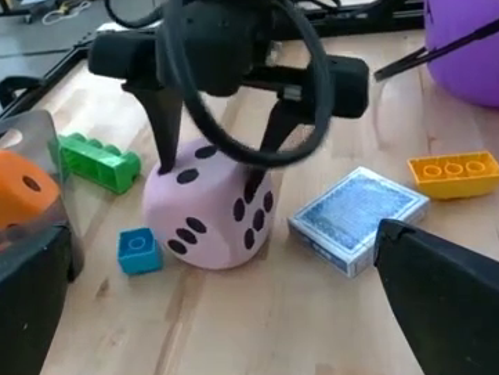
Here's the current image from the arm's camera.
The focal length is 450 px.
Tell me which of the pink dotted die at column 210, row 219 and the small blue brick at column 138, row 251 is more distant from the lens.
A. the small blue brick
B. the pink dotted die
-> A
